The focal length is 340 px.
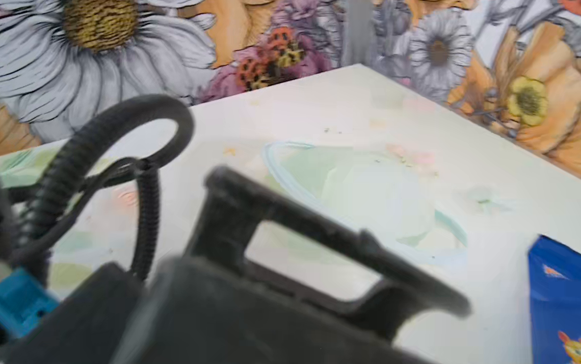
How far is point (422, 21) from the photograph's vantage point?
0.57m

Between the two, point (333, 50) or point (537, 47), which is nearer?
point (537, 47)

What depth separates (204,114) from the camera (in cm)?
52.6

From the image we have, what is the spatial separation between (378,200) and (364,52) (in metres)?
0.44

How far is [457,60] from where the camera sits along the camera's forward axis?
53.4 centimetres

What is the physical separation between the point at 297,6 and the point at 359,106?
226mm

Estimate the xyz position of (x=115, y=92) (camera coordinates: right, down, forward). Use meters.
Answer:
(-0.266, -0.127, 0.550)

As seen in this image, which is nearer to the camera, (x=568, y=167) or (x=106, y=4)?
(x=568, y=167)

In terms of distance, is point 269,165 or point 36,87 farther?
point 36,87

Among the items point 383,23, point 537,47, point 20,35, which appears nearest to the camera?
point 537,47

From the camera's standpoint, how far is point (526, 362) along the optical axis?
234 mm

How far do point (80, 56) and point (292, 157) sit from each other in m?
0.33

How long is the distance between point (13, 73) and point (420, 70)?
0.61m

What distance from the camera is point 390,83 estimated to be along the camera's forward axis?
0.60 m

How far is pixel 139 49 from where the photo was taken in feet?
1.77

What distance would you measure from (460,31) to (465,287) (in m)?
0.40

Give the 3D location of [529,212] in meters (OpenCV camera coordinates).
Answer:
(0.258, 0.031, 0.351)

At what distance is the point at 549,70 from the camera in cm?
42.2

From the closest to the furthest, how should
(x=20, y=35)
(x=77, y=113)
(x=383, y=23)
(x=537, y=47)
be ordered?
1. (x=537, y=47)
2. (x=20, y=35)
3. (x=77, y=113)
4. (x=383, y=23)

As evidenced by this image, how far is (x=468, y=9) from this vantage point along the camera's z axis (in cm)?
49.6

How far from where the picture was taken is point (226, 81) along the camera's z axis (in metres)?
0.63

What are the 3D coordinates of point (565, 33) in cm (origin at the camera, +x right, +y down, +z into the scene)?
(33.2, -16.5, 39.6)

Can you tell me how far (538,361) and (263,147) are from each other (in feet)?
1.15
